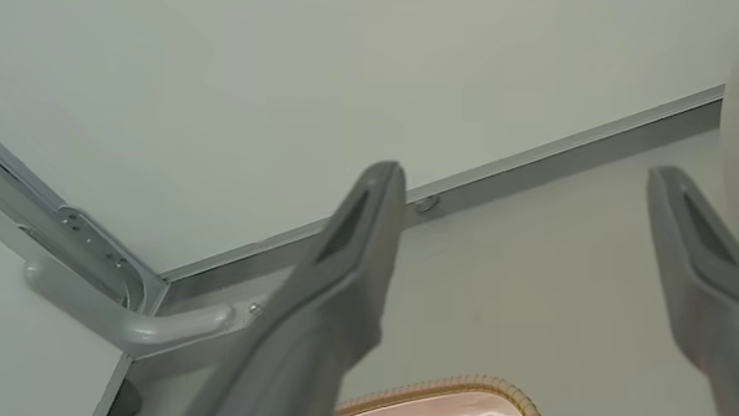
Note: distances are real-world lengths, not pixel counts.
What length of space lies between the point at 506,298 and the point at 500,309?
1.5cm

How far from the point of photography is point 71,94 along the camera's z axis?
0.773 metres

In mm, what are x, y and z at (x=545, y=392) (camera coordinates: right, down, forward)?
(173, 182, 601)

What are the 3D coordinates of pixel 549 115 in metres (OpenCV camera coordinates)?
(0.214, -0.109, 0.702)

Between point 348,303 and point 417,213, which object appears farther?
point 417,213

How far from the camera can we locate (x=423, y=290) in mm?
785

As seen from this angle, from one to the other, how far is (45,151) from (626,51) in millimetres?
714

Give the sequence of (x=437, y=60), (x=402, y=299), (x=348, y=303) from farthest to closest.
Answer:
1. (x=402, y=299)
2. (x=437, y=60)
3. (x=348, y=303)

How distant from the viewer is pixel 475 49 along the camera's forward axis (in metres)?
0.657

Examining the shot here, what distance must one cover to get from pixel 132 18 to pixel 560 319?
21.95 inches

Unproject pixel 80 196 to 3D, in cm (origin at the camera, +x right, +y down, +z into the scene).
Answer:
(-36.8, -1.9, 88.9)

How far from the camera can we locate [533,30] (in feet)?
2.063

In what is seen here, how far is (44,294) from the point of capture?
798 mm

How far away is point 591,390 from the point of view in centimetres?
57.4

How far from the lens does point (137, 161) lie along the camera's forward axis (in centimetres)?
83.4

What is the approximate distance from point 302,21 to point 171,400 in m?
0.537

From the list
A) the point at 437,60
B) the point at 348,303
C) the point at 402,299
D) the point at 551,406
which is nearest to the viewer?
the point at 348,303

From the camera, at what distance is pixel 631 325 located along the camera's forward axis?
23.29 inches

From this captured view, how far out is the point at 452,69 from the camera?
0.677 metres

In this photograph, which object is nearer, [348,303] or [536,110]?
[348,303]

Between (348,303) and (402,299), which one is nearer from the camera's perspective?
(348,303)

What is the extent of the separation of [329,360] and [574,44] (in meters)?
0.628

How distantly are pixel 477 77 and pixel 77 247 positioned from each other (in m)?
0.579
